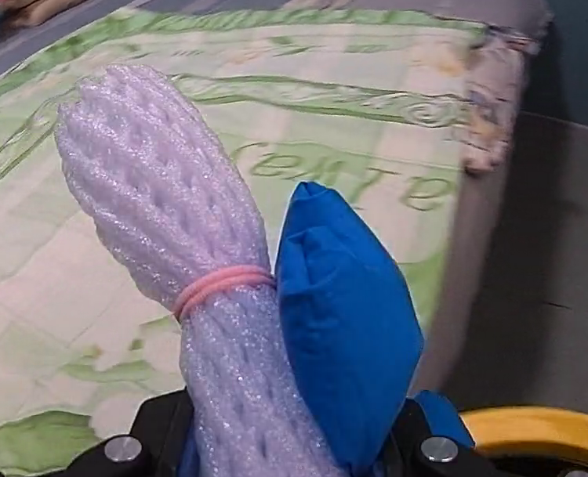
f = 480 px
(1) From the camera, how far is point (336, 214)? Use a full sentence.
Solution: The camera is separated from point (336, 214) by 3.8 inches.
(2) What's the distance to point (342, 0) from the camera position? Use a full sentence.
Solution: In this image, the depth of point (342, 0) is roughly 44.4 inches.
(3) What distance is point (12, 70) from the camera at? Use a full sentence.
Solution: Point (12, 70) sits 42.7 inches from the camera.
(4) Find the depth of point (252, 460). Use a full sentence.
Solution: The scene depth at point (252, 460) is 3.0 inches.
